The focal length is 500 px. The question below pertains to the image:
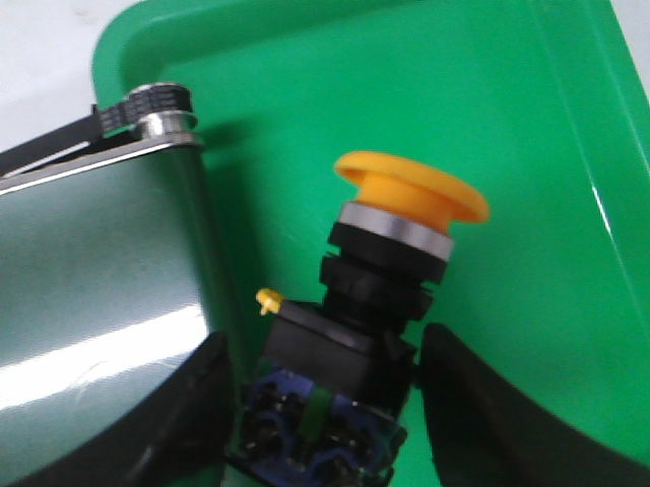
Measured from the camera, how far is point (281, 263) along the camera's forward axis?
25.9 cm

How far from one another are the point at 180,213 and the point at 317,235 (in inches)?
3.37

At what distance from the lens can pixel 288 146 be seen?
0.879 ft

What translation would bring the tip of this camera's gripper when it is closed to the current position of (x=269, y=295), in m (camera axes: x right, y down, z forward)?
(-0.016, -0.016, 0.006)

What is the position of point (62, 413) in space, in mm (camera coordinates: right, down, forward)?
(-94, 66, 184)

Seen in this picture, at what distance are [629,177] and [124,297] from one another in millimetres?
245

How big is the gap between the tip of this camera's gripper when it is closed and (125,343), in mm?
105

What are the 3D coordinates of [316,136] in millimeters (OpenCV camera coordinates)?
(-3, -51, 270)

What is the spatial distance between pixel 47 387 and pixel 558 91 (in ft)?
0.928

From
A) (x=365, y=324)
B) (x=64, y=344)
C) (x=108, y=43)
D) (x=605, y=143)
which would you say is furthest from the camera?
(x=605, y=143)

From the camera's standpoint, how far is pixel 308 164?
0.267 meters

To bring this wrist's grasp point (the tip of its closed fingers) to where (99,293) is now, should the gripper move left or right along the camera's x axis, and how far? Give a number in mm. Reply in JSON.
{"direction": "left", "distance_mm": 87}

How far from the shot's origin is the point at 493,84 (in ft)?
0.909

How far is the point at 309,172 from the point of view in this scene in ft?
0.875

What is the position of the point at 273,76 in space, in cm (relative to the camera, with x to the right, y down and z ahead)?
(-2.6, -8.4, 27.2)

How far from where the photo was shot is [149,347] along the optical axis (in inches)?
7.42

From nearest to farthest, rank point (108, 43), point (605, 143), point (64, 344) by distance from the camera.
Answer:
point (64, 344)
point (108, 43)
point (605, 143)

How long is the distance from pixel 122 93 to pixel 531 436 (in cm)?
23.0

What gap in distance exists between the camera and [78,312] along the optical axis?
0.619 ft

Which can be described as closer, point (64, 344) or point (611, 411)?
point (64, 344)

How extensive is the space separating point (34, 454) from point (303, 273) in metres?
0.135

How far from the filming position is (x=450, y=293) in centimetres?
26.3

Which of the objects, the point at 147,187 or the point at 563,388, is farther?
the point at 563,388

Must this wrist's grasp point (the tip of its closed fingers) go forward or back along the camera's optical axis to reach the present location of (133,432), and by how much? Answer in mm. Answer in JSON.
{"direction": "back", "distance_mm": 42}

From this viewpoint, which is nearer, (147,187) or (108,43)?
(147,187)

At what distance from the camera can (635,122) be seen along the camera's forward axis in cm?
24.9

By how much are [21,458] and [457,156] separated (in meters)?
0.237
